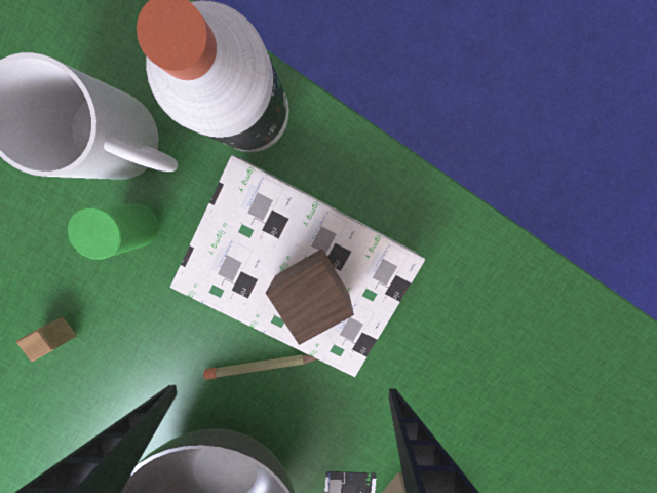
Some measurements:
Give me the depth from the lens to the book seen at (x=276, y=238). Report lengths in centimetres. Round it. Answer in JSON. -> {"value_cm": 26}
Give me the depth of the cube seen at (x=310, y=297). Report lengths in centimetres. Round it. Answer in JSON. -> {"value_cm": 22}
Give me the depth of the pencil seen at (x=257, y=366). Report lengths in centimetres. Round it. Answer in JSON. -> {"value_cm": 31}
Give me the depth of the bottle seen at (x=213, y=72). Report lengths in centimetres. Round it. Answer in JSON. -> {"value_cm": 16}
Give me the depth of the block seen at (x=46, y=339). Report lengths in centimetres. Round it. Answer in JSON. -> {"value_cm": 28}
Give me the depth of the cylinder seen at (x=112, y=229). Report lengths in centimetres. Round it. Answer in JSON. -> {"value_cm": 24}
